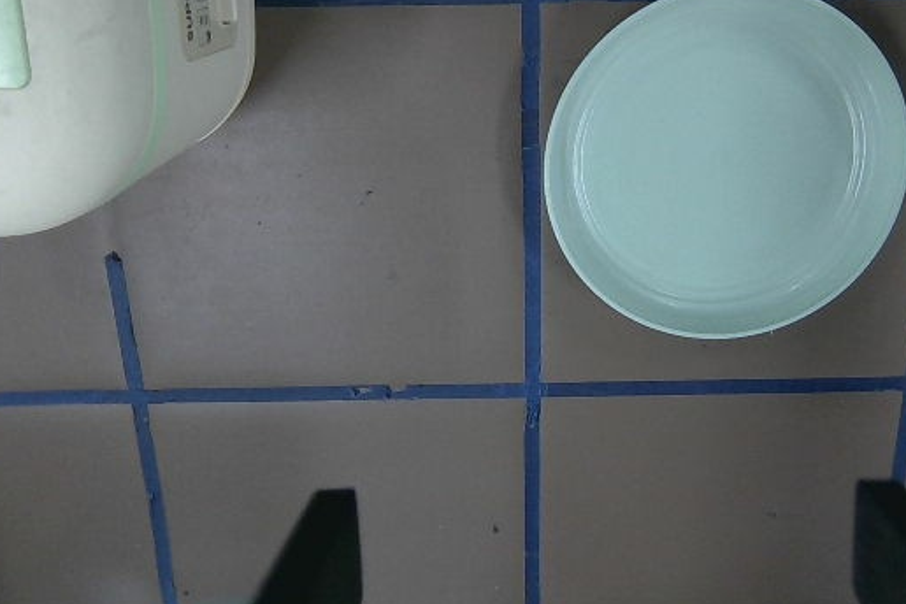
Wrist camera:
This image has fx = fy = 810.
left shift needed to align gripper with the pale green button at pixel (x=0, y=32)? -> yep
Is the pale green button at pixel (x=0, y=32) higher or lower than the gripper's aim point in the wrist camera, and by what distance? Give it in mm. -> up 105
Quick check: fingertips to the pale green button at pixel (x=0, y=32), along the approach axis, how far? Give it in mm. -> 111
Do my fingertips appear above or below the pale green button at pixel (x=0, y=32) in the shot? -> below
